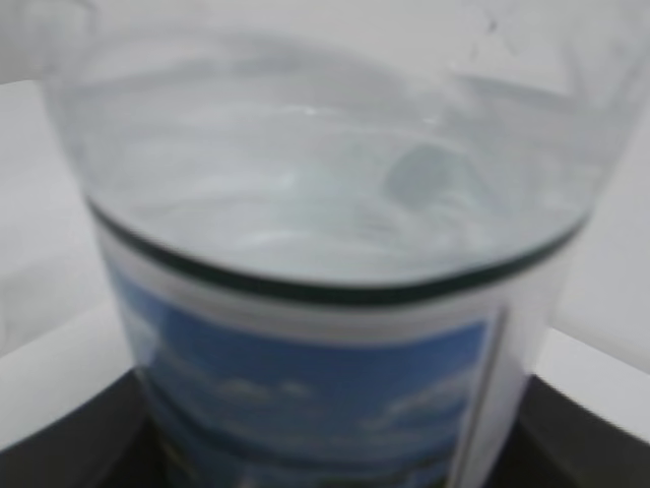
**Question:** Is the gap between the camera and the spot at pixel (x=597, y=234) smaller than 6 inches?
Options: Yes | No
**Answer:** No

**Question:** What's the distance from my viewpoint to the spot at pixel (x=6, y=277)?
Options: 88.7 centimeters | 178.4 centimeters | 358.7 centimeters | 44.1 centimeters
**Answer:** 44.1 centimeters

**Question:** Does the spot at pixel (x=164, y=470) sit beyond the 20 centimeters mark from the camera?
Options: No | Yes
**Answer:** No

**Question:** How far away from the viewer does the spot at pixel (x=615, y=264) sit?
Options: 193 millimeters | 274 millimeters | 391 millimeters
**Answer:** 391 millimeters

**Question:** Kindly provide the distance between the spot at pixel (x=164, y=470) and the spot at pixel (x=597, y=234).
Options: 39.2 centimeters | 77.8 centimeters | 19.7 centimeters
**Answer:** 39.2 centimeters

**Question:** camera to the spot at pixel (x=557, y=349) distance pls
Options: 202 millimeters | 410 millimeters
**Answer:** 410 millimeters

